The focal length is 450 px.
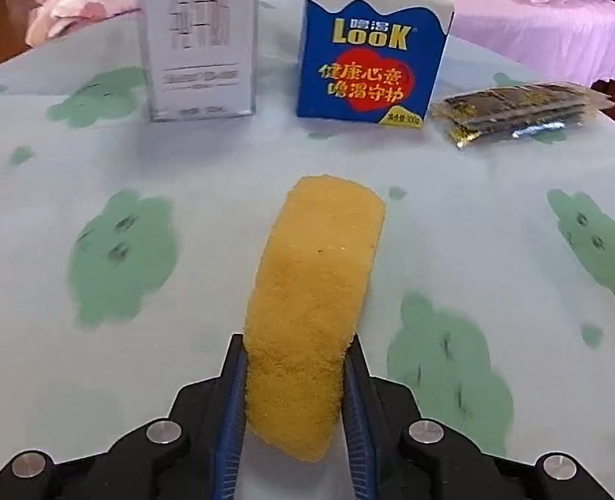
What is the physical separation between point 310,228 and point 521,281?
107 millimetres

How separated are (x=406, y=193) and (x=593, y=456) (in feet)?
0.450

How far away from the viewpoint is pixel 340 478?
120 mm

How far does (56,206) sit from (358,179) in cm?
13.6

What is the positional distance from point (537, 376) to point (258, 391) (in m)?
0.103

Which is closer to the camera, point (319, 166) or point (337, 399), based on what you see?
point (337, 399)

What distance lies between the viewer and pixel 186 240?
6.71 inches

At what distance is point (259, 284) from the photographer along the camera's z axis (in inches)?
4.52

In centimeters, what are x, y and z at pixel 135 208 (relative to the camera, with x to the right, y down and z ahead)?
(-7.2, -1.7, 17.8)

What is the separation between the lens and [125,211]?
0.177 metres

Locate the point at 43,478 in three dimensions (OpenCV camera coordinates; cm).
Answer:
(-4.5, 4.0, 6.0)

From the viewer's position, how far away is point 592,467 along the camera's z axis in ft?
0.399

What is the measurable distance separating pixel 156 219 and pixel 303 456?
0.111 meters

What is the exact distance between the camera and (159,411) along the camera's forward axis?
0.127 m

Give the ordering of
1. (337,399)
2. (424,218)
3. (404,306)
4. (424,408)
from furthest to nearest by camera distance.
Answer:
(424,218)
(404,306)
(424,408)
(337,399)

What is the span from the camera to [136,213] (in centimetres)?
17.6

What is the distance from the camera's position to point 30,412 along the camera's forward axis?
0.388ft

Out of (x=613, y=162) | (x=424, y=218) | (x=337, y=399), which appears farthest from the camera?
(x=613, y=162)

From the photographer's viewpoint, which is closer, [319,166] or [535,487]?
[535,487]

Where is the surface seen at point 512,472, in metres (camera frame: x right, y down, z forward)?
(0.040, 0.043, 0.073)

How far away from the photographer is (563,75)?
1.235 metres

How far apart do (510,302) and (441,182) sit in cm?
6.9

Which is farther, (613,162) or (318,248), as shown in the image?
(613,162)
